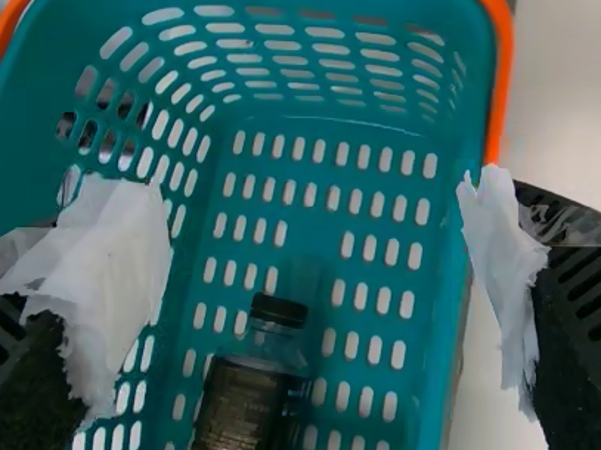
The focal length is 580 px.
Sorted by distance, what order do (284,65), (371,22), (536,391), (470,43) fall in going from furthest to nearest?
(284,65), (371,22), (470,43), (536,391)

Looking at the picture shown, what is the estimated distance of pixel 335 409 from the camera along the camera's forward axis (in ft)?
1.426

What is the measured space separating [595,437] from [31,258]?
9.4 cm

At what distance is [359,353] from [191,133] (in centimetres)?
21.6

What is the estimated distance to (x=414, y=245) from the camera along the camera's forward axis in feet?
1.434

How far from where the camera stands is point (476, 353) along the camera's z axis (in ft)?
0.923

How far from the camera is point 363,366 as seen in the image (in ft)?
1.419

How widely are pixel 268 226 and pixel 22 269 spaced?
0.372 metres

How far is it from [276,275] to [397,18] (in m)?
0.227

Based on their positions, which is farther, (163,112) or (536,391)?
(163,112)

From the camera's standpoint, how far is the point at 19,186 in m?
0.336

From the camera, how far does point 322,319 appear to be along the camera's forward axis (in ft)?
1.470

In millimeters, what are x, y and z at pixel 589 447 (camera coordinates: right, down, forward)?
(39, 30, 75)

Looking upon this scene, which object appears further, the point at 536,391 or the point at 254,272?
the point at 254,272

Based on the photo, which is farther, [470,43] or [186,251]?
[186,251]

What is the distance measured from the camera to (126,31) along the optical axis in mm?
380

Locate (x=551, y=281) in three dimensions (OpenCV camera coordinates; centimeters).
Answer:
(4.1, 0.9, 9.1)

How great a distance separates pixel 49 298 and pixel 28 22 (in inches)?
11.17

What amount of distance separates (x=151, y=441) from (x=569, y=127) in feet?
1.247

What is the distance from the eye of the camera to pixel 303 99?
0.456 m

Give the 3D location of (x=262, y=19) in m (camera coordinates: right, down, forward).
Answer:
(-0.024, -0.131, 0.366)

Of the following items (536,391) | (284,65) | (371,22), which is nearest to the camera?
(536,391)

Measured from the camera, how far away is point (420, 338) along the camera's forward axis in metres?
0.424
